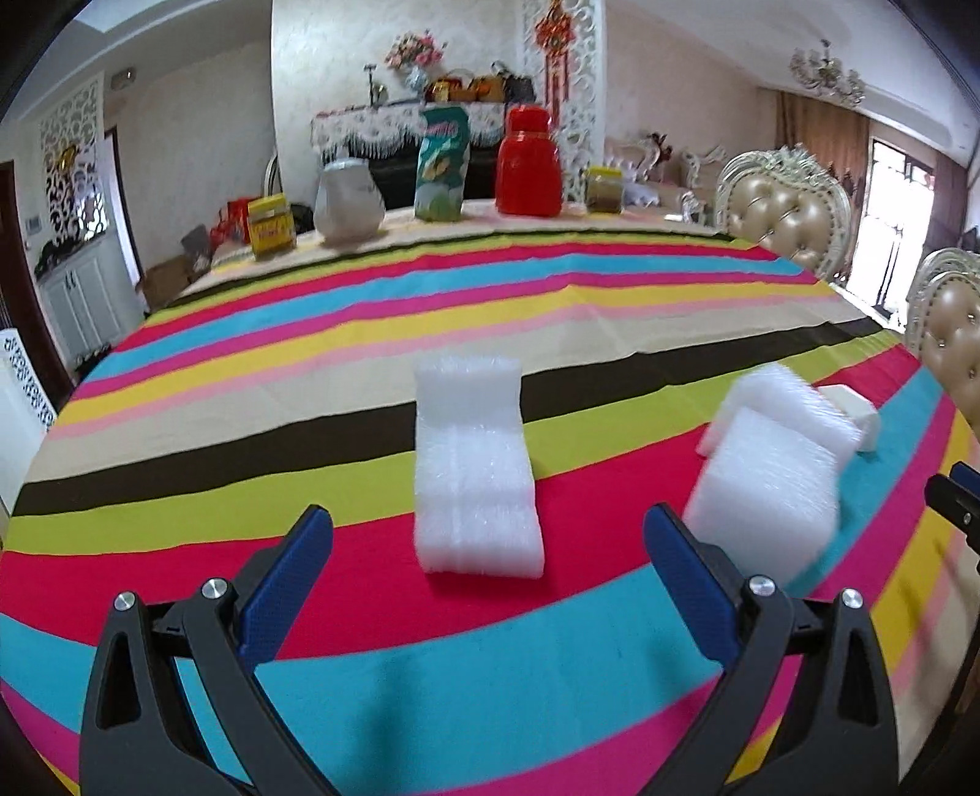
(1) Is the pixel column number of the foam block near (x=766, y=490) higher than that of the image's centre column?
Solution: yes
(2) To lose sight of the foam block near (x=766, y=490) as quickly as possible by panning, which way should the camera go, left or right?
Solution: left
